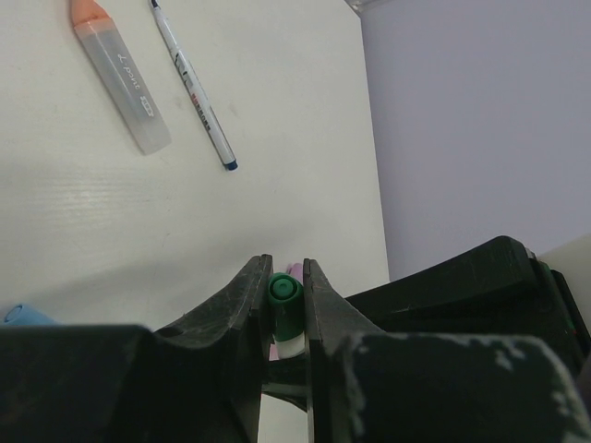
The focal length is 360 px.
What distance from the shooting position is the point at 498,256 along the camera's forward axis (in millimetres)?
141

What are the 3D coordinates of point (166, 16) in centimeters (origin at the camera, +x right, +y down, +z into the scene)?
(-9.7, -15.3, 26.1)

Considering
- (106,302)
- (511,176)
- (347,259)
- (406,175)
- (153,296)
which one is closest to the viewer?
(106,302)

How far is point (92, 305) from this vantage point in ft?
0.65

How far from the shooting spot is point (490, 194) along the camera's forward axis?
26.37 inches

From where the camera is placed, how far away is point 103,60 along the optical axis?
0.21 metres

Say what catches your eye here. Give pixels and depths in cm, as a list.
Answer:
- green cap [284, 297]: 12.1 cm

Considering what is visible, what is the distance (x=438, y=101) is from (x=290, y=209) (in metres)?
0.46

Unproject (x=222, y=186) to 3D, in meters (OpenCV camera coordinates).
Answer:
(-0.065, -0.032, 0.304)

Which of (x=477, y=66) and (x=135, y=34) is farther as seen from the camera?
(x=477, y=66)

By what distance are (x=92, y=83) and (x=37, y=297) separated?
0.12 m

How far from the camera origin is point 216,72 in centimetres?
30.6

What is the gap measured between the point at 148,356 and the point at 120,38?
9.14 inches

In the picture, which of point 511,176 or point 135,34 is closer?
point 135,34

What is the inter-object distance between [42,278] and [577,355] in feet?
0.75

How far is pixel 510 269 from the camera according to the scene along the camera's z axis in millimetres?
135

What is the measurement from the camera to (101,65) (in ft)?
0.68

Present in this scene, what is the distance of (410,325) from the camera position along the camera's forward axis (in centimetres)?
15.2
